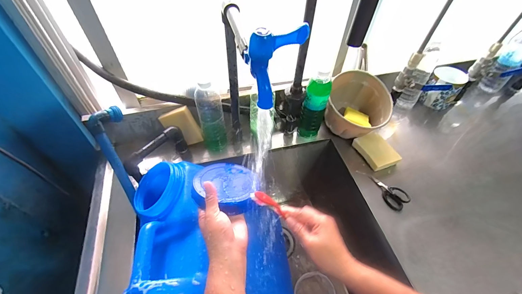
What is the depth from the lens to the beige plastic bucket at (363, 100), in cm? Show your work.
Edge pixels: (326, 106), (393, 106)
True size parallel to the image plane ≈ 18.1 cm
Size in pixels = 393 − 326 = 67 px
Focal length ≈ 250 px
Distance = focal length × true size ÷ size in pixels = 250 × 18.1 ÷ 67 = 67.5 cm
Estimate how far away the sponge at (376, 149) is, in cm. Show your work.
Edge pixels: (363, 135), (389, 166)
True size parallel to the image plane ≈ 10.6 cm
Size in pixels = √((389 − 363)² + (166 − 135)²) = 40 px
Distance = focal length × true size ÷ size in pixels = 250 × 10.6 ÷ 40 = 66.2 cm
